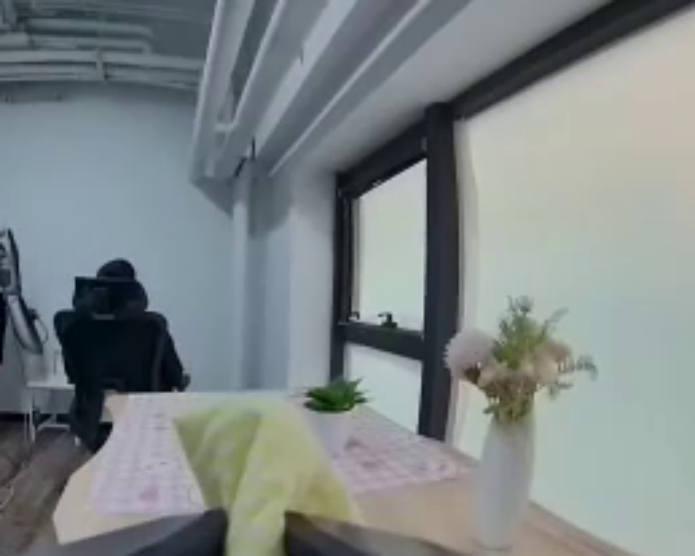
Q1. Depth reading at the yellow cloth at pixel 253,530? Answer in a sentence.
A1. The distance between the lens and the yellow cloth at pixel 253,530 is 9 cm.

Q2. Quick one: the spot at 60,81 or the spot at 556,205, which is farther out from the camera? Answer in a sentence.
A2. Between the spot at 556,205 and the spot at 60,81, the more distant from the lens is the spot at 60,81.

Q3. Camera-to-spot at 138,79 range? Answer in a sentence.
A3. Along the camera's viewing axis, the spot at 138,79 is 267 cm out.

